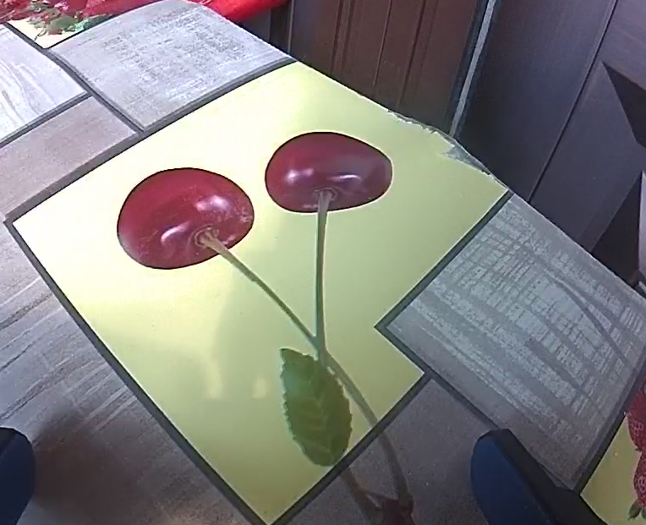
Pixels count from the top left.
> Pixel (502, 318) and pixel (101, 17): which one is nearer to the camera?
Pixel (502, 318).
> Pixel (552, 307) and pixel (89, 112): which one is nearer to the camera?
Pixel (552, 307).
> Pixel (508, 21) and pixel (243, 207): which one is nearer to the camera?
Pixel (243, 207).
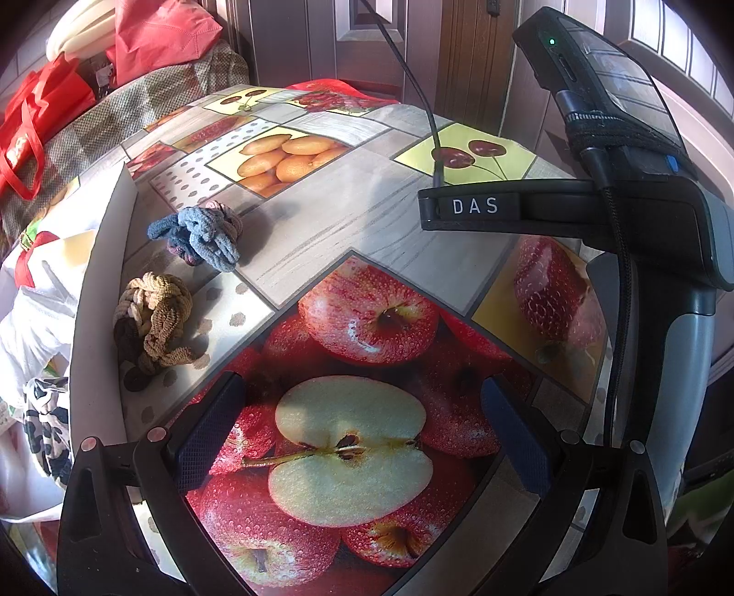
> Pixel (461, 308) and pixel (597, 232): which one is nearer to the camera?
Pixel (597, 232).
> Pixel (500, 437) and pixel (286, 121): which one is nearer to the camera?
Pixel (500, 437).
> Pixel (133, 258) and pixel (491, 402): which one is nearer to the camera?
Pixel (491, 402).
